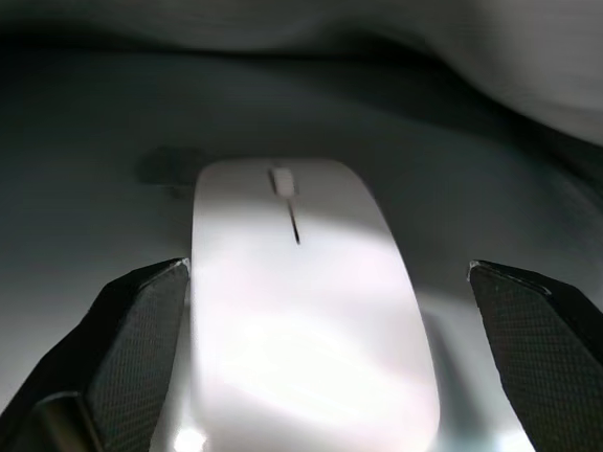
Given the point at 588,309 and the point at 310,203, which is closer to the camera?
the point at 588,309

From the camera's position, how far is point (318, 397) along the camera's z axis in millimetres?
80

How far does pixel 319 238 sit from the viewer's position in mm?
107

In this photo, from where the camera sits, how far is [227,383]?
7.6 centimetres

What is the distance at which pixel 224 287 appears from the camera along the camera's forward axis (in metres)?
0.091

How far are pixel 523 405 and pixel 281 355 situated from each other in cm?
4.8

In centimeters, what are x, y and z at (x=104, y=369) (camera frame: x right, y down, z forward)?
(-2.9, 2.1, 5.9)

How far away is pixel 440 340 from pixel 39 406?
0.104 metres

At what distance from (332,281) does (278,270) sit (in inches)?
0.52

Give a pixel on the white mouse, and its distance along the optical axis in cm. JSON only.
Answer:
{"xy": [303, 306], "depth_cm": 9.3}

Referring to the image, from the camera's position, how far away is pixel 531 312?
7.7cm

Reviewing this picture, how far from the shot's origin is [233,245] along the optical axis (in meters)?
0.104

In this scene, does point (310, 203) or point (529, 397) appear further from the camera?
point (310, 203)

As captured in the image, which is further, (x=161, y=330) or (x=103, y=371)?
(x=161, y=330)

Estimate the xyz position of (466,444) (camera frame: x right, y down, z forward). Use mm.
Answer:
(43, 56, 106)

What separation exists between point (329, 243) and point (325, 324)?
0.023m

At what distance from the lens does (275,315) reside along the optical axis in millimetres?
88

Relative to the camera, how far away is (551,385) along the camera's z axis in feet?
0.233
